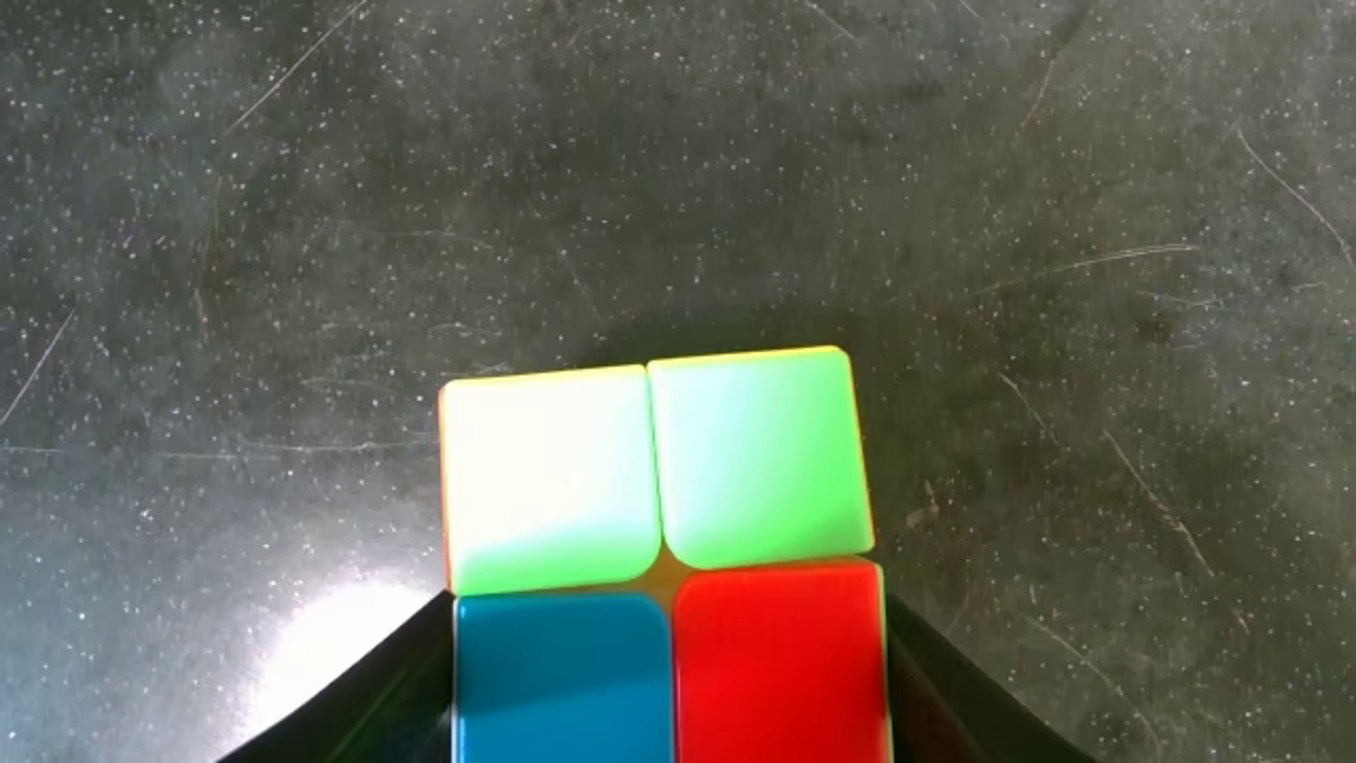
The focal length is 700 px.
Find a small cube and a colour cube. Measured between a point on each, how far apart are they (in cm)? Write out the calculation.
Small cube: at (562, 698), depth ≈ 7.5 cm
Colour cube: at (689, 454), depth ≈ 8.1 cm
Offset in the image plane ≈ 3.0 cm
Depth offset = 8.1 − 7.5 = 0.6 cm
Straight-line distance = √(offset in the image plane² + depth offset²) = √(3.0² + 0.6²) = 3.1 cm
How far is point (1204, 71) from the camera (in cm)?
14.6
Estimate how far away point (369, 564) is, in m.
0.124
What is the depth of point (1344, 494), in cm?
13.4
